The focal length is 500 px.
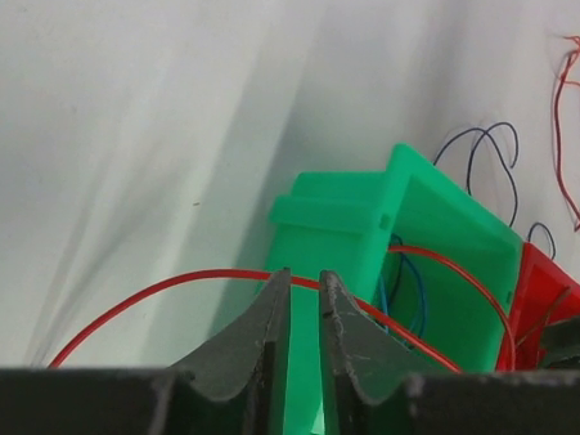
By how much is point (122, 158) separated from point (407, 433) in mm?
195

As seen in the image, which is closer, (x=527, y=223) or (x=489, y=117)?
(x=489, y=117)

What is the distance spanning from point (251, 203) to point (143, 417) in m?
0.221

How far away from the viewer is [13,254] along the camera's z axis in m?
0.190

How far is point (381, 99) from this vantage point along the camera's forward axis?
0.307m

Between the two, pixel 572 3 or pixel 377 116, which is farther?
pixel 572 3

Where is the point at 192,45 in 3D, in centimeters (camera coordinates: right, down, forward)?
(-4.5, -7.9, 22.8)

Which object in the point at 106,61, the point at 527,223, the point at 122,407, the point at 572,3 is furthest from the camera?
the point at 572,3

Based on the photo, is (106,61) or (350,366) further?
(106,61)

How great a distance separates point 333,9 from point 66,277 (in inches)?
7.78

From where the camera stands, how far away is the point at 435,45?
0.336 metres

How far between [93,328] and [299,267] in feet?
0.303

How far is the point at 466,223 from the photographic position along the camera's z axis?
0.813 ft

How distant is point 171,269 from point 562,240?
406 mm

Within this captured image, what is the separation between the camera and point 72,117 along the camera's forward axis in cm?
19.9

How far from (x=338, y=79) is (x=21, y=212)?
17.8 cm

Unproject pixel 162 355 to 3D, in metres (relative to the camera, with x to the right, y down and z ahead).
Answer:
(-0.058, 0.063, 0.230)

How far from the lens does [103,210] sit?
20.9 cm

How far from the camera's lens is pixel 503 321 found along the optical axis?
260mm

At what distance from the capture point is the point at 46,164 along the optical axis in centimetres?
19.5

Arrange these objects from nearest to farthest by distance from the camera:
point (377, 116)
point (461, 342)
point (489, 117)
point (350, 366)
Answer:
point (350, 366)
point (461, 342)
point (377, 116)
point (489, 117)

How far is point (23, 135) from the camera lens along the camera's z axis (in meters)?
0.189

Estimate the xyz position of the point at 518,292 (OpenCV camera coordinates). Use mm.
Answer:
(126, 41, 270)
